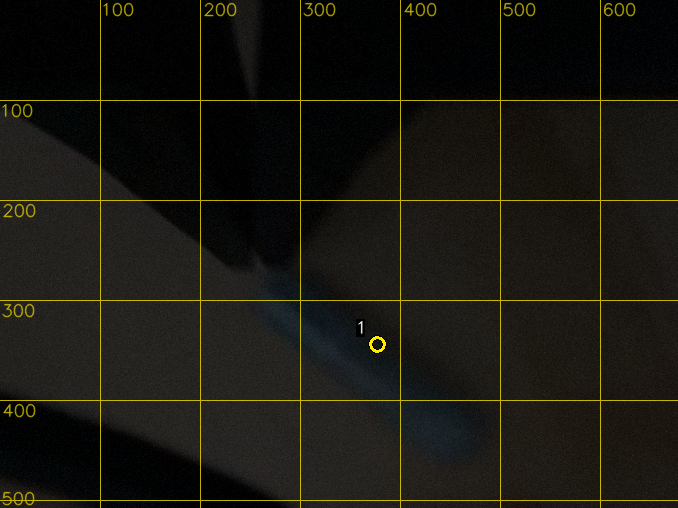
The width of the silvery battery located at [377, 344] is 0.4 in.
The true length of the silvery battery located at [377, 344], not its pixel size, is 1.8 in.
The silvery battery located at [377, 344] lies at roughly 4.4 in from the camera.
